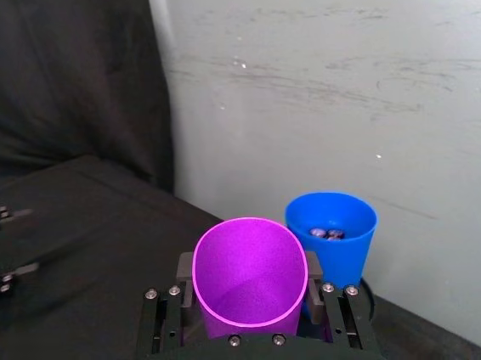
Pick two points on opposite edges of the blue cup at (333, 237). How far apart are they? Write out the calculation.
Physical span: about 5.4 cm
Opposite edges: (287, 224), (368, 248)
Apparent span = sqrt((368 - 287)^2 + (248 - 224)^2) = 84 px
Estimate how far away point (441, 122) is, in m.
0.507
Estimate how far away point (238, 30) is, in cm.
73.2
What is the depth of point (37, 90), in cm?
69.5
